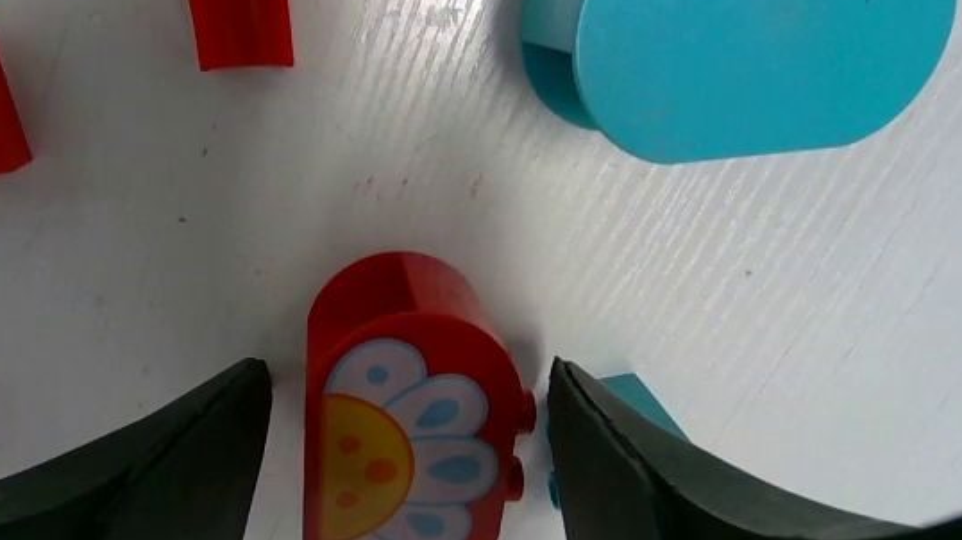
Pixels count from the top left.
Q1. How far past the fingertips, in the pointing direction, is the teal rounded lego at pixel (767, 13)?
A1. 0.7 inches

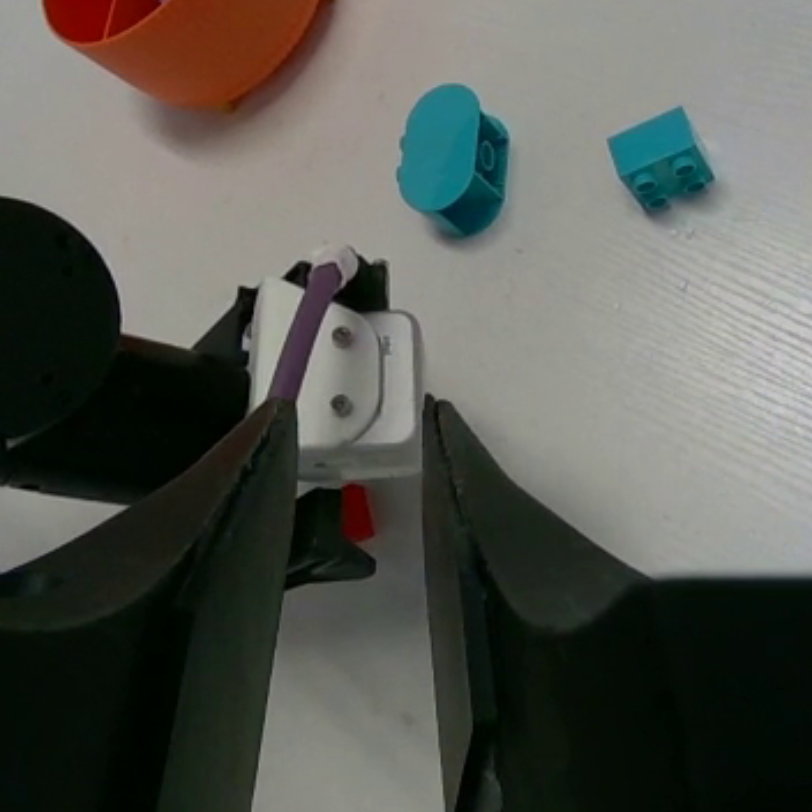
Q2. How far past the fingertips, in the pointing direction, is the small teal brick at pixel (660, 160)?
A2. 7.3 inches

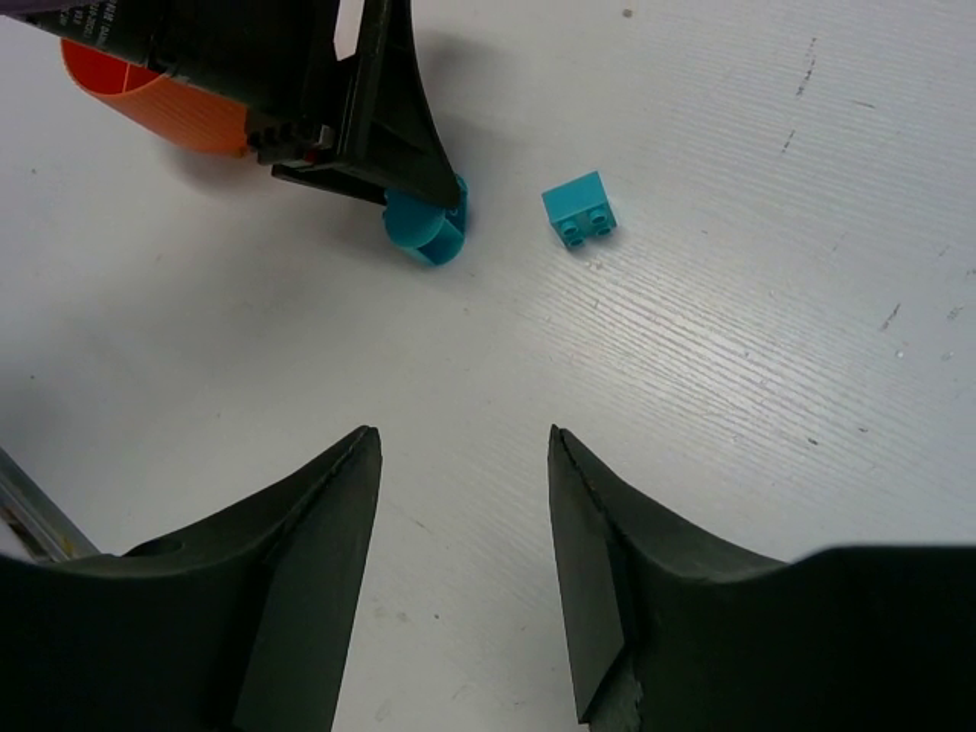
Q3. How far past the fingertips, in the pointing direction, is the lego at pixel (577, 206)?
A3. 7.2 inches

